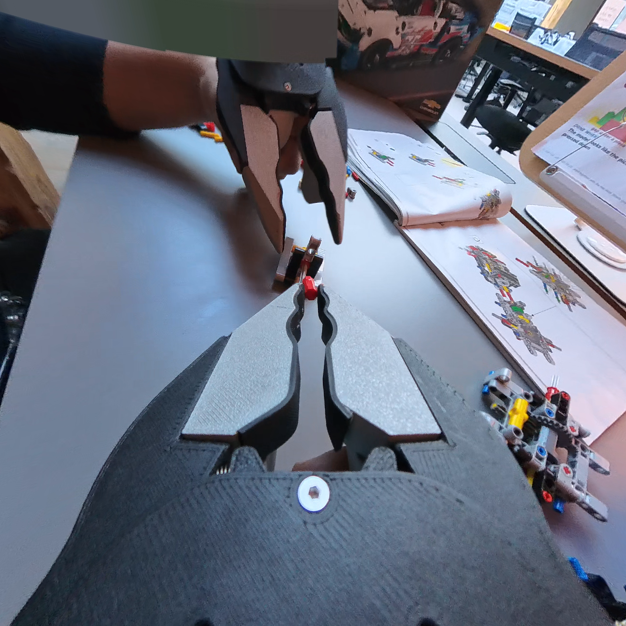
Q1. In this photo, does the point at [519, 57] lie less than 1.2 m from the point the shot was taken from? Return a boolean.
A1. false

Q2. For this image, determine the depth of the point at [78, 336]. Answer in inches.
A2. about 6.4 in

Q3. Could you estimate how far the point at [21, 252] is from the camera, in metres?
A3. about 0.323 m

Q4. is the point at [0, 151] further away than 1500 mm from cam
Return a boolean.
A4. false

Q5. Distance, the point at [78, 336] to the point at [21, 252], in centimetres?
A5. about 28.0 cm

